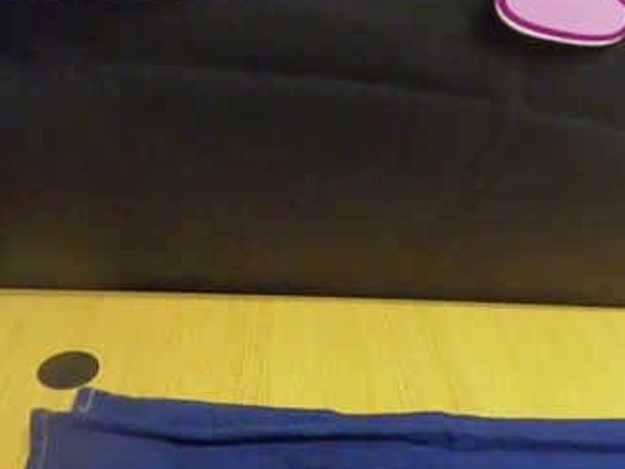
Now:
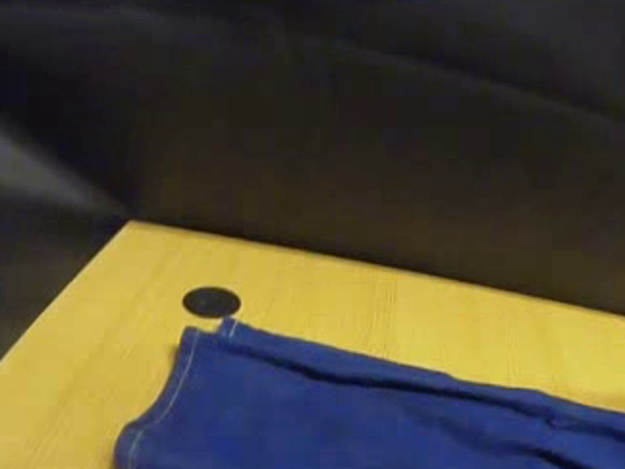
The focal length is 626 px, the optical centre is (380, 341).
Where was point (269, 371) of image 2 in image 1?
[130, 444]
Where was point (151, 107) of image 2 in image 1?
out of view
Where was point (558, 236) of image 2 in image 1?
[430, 234]
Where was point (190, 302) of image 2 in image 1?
[45, 373]
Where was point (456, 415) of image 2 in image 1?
[344, 459]
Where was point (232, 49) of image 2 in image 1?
[30, 91]
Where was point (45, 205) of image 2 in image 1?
out of view
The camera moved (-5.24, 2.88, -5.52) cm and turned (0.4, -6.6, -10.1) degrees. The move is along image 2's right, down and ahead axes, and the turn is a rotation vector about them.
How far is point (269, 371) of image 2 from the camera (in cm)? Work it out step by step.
Match in image 1: (130, 444)
Lens distortion: too large to triangulate
Depth ≈ 49.8 cm
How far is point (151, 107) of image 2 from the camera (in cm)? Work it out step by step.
Match in image 1: out of view, so can't triangulate
Depth ≈ 51.5 cm
